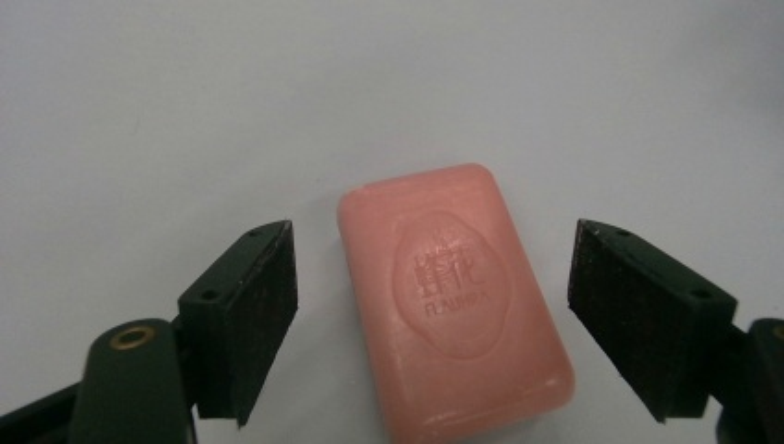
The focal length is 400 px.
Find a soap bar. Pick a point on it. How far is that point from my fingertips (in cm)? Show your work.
Where the fingertips would meet: pixel (426, 248), depth ≈ 11.4 cm
Soap bar: pixel (472, 367), depth ≈ 10.6 cm
Forward = object depth - fingertip depth = 10.6 - 11.4 = -0.8 cm
Right of the fingertips ≈ 1.2 cm
Down from the fingertips ≈ 3.1 cm
Total distance = sqrt(forward^2 + right^2 + down^2) = sqrt((-0.8)^2 + 1.2^2 + 3.1^2) = 3.4 cm
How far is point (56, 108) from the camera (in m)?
0.171
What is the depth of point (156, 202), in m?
0.154
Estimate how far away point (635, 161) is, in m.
0.168
